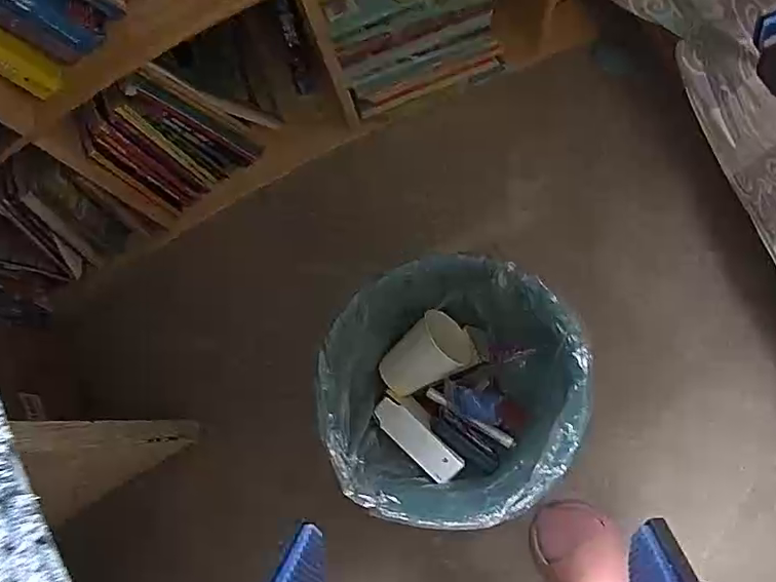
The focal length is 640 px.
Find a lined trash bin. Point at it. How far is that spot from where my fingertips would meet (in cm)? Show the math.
Where the fingertips would meet: at (476, 552), depth ≈ 13.1 cm
Lined trash bin: at (557, 403), depth ≈ 60.3 cm
Forward = object depth - fingertip depth = 60.3 - 13.1 = 47.2 cm
Right of the fingertips ≈ 7.7 cm
Down from the fingertips ≈ -1.8 cm
Distance = √(forward² + right² + down²) = √(47.2² + 7.7² + (-1.8)²) = 47.9 cm
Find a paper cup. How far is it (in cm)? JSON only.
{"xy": [424, 352], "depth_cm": 69.5}
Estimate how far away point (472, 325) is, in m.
0.693
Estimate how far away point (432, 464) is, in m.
0.703
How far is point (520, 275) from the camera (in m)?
0.561
